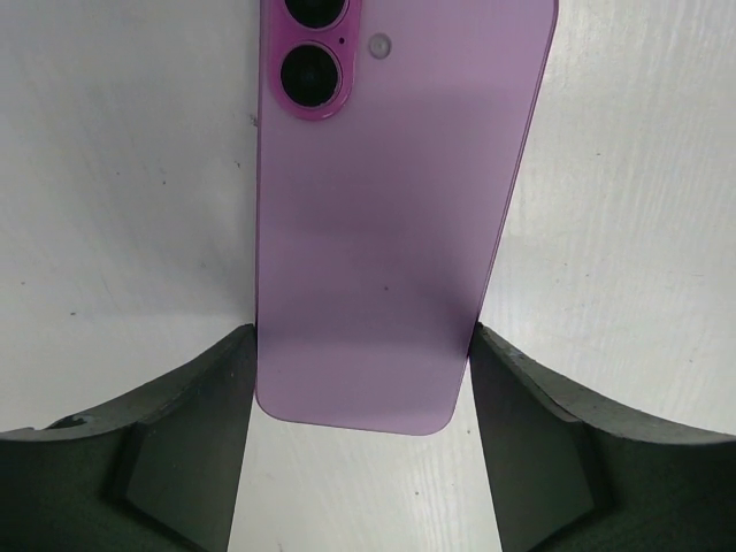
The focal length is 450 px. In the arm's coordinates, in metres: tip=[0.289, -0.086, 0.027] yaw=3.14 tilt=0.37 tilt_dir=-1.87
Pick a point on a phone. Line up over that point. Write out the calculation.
Phone: at (397, 102)
Going straight down, the gripper lands at: (365, 335)
Gap right in the image ≈ 0.008 m
Gap up in the image ≈ 0.073 m
Image right, in the arm's axes = (cos(yaw), sin(yaw)) = (cos(3.14), sin(3.14)) = (-1.000, 0.002)
Image up, in the arm's axes = (-sin(yaw), cos(yaw)) = (-0.002, -1.000)
Move = gap right * image right + gap up * image up = 0.008 * (-1.000, 0.002) + 0.073 * (-0.002, -1.000) = (-0.008, -0.073) m
Goal = tip + move = (0.289, -0.086) + (-0.008, -0.073) = (0.281, -0.159) m
Length of the move = sqrt((-0.008)^2 + (-0.073)^2) = 0.073 m
Already lined up (within 0.02 m)? 0.073 >= 0.02, so no
